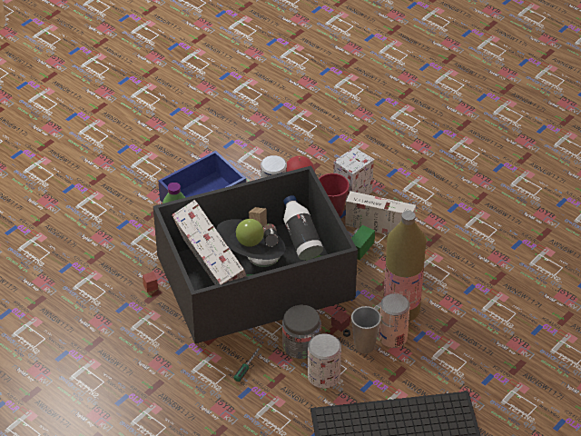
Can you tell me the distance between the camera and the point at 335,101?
4253 millimetres

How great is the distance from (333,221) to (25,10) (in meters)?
1.323

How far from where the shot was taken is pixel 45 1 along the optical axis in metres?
4.561

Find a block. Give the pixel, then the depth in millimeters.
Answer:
[259,215], 3745 millimeters

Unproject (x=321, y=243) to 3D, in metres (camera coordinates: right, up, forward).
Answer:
(0.077, -0.063, 3.876)

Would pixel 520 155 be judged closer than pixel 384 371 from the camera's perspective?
No

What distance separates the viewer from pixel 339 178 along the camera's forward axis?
3.923 m

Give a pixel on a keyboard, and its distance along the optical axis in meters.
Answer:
(399,417), 3.484 meters

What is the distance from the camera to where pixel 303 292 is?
144.42 inches

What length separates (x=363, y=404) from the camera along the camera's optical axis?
3.509 m

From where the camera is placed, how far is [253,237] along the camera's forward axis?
12.039 ft

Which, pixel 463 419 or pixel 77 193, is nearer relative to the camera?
pixel 463 419

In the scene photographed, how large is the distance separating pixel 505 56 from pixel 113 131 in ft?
3.625

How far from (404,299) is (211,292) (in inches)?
17.21

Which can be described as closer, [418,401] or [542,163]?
[418,401]

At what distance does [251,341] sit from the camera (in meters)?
3.661

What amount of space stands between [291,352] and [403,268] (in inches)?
12.63

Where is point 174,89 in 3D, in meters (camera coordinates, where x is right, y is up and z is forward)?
(-0.314, 0.348, 4.288)

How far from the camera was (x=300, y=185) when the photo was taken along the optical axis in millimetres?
3849
